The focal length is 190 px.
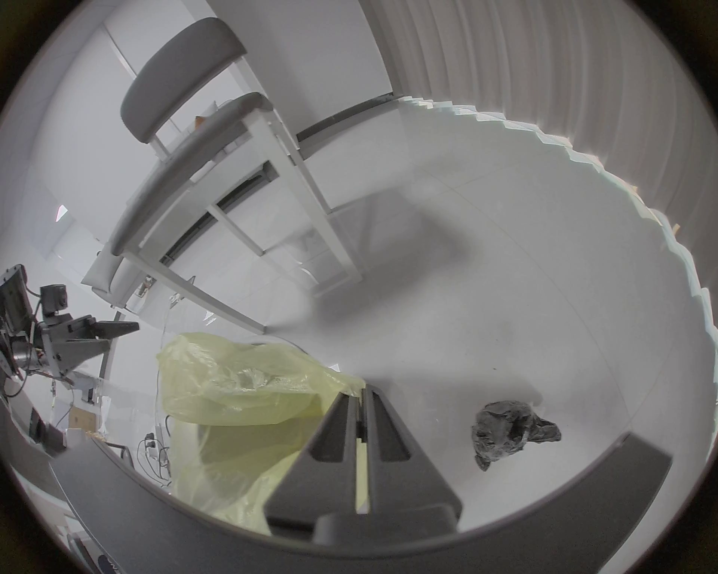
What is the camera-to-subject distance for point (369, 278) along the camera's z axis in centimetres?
50.0

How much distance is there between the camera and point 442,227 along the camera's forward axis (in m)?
0.50

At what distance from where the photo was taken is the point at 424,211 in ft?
1.80

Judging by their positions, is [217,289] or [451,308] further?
[217,289]

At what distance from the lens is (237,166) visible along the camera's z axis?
221 mm

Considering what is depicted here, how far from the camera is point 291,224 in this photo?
2.592ft

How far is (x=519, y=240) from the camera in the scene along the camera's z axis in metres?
0.39

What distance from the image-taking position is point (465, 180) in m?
0.56

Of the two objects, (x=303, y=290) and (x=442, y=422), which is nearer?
(x=442, y=422)

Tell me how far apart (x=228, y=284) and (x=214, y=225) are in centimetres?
93.8

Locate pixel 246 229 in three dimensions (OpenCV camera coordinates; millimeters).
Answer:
(-626, -324, 966)

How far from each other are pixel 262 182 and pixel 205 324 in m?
1.19

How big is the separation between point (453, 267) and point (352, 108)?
2.08 metres

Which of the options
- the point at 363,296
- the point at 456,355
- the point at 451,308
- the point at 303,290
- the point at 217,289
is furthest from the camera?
the point at 217,289

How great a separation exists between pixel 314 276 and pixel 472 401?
50.3cm

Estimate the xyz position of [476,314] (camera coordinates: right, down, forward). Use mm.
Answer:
(242, 54, 358)

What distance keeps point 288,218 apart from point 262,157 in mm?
645

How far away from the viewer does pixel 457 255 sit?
17.24 inches

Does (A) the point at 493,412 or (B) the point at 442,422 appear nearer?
(A) the point at 493,412

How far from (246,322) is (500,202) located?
80.7cm

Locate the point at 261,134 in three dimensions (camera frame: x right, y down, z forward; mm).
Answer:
(-130, -204, 200)

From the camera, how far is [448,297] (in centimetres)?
39.7

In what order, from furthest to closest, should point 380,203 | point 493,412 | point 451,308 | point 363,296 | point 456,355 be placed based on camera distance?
point 380,203 → point 363,296 → point 451,308 → point 456,355 → point 493,412
